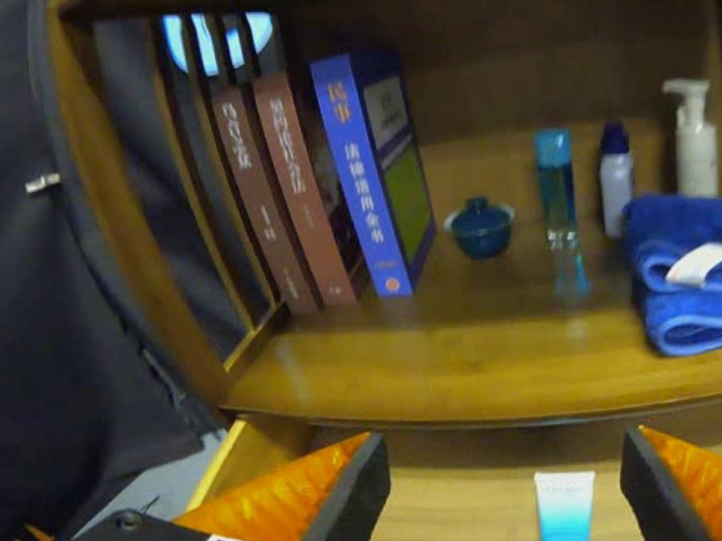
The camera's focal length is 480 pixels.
- Say how far the pump bottle at (696, 136) is from the spot at pixel (514, 442).
1) 73.1 inches
2) 33.5 inches
3) 15.3 inches
4) 7.0 inches
- 3) 15.3 inches
- Say how far the small white bottle at (616, 181) is from the spot at pixel (463, 447).
1) 13.3 inches
2) 25.9 inches
- 1) 13.3 inches
- Say how far the spot at pixel (549, 454) is from the small round dark-blue lidded cup at (481, 226).
1) 5.1 inches
2) 2.5 inches
3) 22.4 inches
4) 10.7 inches
- 4) 10.7 inches
- Say how far the desk at (465, 361) is from the slim blue bottle at (555, 191).
1) 9.0 inches
2) 5.2 inches
3) 3.1 inches
- 1) 9.0 inches
- Say how far the spot at pixel (200, 293) is from the spot at pixel (342, 158).
1) 66.2 inches
2) 36.5 inches
3) 20.2 inches
4) 11.1 inches
- 2) 36.5 inches
- Say how far the spot at pixel (454, 246) is from the spot at pixel (315, 147).
1) 14.7 inches
2) 8.9 inches
- 2) 8.9 inches
- Camera-to-pump bottle at (696, 136) range?
1) 29.1 inches
2) 56.7 inches
3) 14.9 inches
- 3) 14.9 inches
